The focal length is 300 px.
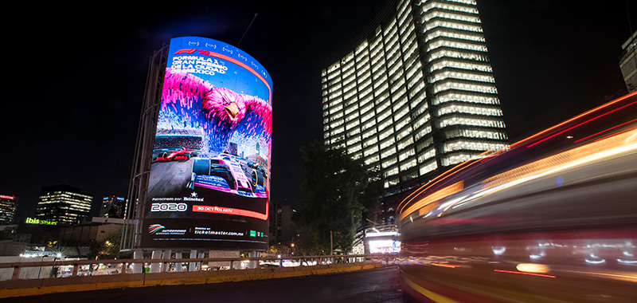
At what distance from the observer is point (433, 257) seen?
6363 millimetres

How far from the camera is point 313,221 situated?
33938 millimetres

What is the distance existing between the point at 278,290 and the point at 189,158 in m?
14.7

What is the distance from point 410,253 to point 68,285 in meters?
10.4

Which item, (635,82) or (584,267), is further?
(635,82)

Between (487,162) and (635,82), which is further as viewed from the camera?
(635,82)

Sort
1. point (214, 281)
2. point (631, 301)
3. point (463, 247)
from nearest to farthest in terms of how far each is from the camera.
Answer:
point (631, 301) → point (463, 247) → point (214, 281)

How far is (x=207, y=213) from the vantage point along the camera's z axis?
20625 mm

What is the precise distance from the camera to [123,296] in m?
8.17

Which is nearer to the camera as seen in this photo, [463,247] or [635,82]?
[463,247]

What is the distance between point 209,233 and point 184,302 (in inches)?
563

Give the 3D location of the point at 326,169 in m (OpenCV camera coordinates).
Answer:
(0.88, 2.08, 35.41)

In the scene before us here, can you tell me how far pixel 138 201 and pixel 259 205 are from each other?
27.4ft

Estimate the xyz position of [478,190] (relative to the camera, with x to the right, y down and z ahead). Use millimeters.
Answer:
(2802, 674, 5324)

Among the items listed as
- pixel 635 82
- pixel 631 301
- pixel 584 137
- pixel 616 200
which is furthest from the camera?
pixel 635 82

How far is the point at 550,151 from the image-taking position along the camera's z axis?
3.90 m

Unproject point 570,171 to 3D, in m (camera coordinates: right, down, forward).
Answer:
(2.78, 0.22, 3.37)

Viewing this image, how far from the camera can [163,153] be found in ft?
68.0

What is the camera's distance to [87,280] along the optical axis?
9.85 m

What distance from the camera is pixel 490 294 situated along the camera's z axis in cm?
387

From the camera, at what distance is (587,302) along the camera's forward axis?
2.55 m

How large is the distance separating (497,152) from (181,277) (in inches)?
465

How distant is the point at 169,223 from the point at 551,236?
20.6m
